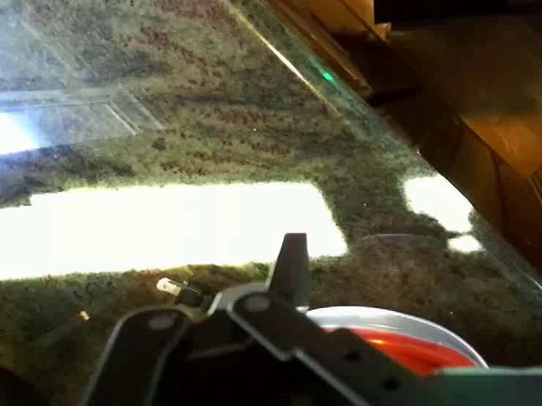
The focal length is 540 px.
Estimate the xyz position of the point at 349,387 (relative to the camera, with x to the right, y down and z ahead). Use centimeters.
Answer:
(1.2, 2.9, 8.4)

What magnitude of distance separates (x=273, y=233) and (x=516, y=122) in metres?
0.869

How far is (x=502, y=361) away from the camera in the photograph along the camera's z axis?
36.3 centimetres

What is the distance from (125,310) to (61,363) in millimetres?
94

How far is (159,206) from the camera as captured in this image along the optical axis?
0.441m

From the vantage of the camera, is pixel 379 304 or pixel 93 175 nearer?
pixel 379 304

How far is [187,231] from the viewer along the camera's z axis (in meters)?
0.436

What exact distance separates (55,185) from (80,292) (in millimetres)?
95

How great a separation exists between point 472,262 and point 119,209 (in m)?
0.280

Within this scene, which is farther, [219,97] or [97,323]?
[97,323]

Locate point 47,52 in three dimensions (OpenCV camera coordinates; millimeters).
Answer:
(-170, -117, 444)

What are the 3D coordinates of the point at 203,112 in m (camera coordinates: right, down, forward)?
(-0.048, -0.067, 0.406)

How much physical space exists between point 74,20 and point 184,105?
4.19 inches

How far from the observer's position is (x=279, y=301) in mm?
119

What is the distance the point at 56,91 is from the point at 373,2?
828 mm

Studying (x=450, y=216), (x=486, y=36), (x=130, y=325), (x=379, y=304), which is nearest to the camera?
(x=130, y=325)

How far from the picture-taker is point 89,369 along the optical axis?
1.666 feet

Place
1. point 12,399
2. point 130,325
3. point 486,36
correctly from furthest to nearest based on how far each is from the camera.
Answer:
1. point 486,36
2. point 12,399
3. point 130,325

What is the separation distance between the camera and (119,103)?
1.415 feet

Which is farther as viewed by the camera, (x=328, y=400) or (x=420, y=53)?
(x=420, y=53)

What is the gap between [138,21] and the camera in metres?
0.408

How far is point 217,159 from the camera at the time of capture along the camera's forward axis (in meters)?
0.411

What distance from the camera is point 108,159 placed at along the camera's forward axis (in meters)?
0.448
